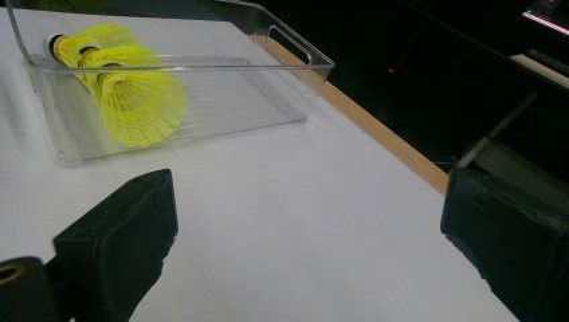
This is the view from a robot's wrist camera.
Give me the depth of the shuttlecocks @ (126, 94).
[A] 33.4 cm
[B] 11.8 cm
[C] 19.9 cm
[D] 56.3 cm
C
In this picture, how far from the camera is pixel (224, 305)?
[A] 9.4 cm
[B] 17.5 cm
B
Is pixel (546, 67) further back in the scene than pixel (126, 121)?
[A] Yes
[B] No
A
Camera distance of pixel (188, 247)?
[A] 8.7 cm
[B] 13.0 cm
[C] 19.4 cm
C
Depth of pixel (208, 141) from the viewer?
[A] 13.2 cm
[B] 6.3 cm
[C] 27.5 cm
C
i need the depth for pixel (106, 83)
[A] 31.1 cm
[B] 18.0 cm
[C] 10.5 cm
B
